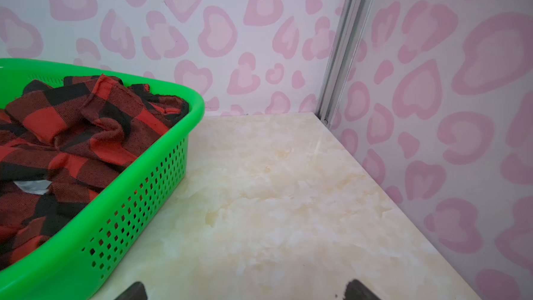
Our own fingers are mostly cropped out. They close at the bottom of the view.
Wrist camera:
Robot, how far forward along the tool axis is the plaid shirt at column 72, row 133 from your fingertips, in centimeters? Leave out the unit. 16
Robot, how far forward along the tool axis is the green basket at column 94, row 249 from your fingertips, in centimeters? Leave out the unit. 5
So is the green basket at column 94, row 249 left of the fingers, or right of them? left
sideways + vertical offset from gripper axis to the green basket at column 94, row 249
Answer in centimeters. 11 left and 2 down
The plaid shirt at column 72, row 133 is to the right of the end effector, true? No.
